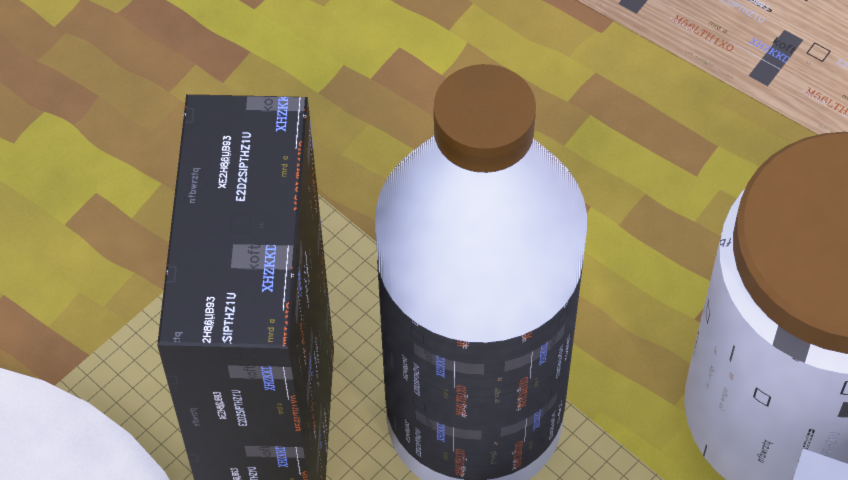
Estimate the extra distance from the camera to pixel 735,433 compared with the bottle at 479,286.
96 mm
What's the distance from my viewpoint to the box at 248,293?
579 mm
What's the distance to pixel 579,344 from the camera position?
767 mm
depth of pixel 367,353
764 mm
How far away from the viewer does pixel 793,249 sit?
630 mm
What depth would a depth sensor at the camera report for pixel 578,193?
625 mm
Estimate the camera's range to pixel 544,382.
669 mm
